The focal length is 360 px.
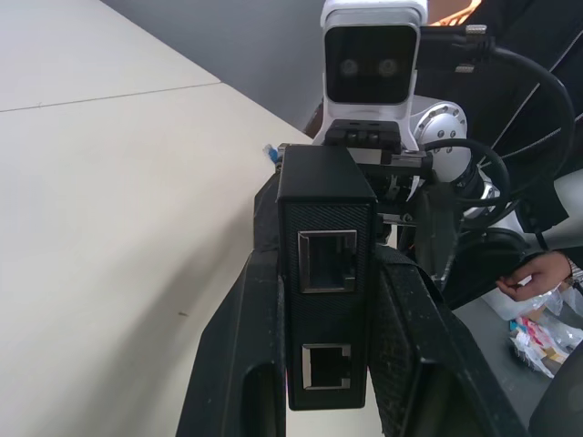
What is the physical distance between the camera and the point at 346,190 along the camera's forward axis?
0.081 metres

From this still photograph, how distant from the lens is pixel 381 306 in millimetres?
75

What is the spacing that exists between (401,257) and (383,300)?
0.043ft

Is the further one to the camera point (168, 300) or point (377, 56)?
point (168, 300)

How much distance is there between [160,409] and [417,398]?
17.9cm

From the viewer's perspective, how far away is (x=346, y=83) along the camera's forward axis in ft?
0.534

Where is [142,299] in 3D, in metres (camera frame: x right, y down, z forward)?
(-0.101, 0.054, 0.243)

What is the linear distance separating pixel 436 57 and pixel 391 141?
0.133ft

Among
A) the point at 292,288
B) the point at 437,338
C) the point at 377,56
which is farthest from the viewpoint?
the point at 377,56

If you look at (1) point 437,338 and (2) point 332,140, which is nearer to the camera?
(1) point 437,338

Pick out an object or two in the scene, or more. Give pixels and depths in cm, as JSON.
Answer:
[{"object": "box", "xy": [328, 273], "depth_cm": 8.2}]

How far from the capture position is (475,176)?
31.1 cm

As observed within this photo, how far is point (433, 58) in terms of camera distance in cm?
15.5

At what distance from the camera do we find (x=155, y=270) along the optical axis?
0.267m

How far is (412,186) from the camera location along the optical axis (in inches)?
7.15

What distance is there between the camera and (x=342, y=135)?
16.5 cm

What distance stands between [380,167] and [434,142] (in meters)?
0.111

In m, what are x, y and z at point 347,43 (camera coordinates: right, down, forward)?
(0.023, -0.074, 0.150)
